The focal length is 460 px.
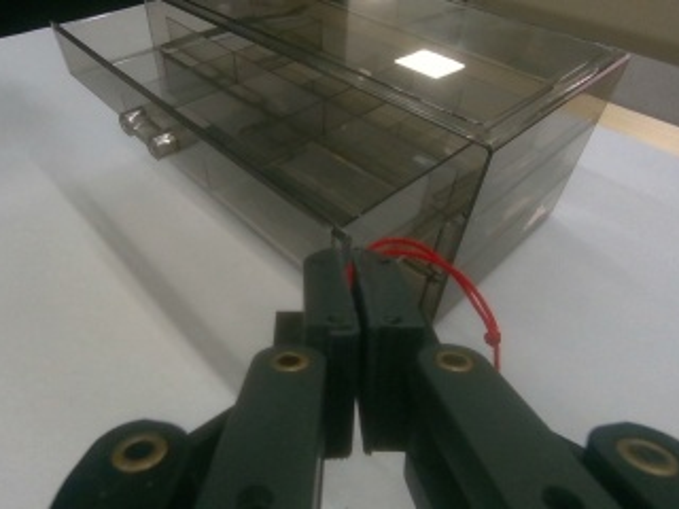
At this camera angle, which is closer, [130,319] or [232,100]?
[130,319]

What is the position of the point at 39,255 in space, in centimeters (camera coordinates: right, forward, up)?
(-17.2, 25.1, -0.1)

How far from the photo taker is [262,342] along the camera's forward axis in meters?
0.223

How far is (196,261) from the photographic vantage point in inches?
10.12

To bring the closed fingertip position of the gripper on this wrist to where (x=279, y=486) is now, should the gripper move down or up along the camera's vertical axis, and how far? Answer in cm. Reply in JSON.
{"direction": "down", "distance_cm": 1.8}

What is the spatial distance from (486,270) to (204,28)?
7.98 inches

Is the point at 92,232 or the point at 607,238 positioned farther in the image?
the point at 607,238

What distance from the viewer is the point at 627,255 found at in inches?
11.16

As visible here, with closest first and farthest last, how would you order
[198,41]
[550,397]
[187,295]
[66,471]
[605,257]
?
[66,471]
[550,397]
[187,295]
[198,41]
[605,257]

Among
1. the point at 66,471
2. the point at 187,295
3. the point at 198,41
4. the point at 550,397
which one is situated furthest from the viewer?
the point at 198,41

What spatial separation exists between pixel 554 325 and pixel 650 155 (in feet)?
0.671

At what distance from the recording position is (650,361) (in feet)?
0.758

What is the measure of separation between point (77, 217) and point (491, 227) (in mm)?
240

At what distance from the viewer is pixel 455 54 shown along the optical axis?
0.804 ft

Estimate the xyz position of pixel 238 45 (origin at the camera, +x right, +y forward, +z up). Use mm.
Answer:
(-53, 237, 109)

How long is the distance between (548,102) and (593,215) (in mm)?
153

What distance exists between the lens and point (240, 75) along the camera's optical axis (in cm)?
24.8

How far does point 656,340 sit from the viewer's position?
0.241 meters

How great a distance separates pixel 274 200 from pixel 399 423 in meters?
0.092

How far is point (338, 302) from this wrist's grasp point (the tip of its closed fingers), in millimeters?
29

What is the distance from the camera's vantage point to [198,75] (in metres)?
0.270

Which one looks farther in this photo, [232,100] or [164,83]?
[164,83]

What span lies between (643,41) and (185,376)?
61.26 inches

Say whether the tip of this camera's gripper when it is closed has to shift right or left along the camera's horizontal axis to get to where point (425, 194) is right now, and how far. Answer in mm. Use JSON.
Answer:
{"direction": "right", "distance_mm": 29}

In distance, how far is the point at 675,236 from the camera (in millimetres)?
298

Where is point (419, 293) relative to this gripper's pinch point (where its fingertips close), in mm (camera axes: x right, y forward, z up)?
(36, 106, -12)

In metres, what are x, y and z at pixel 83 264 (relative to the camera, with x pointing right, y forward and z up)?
(-0.144, 0.249, -0.005)
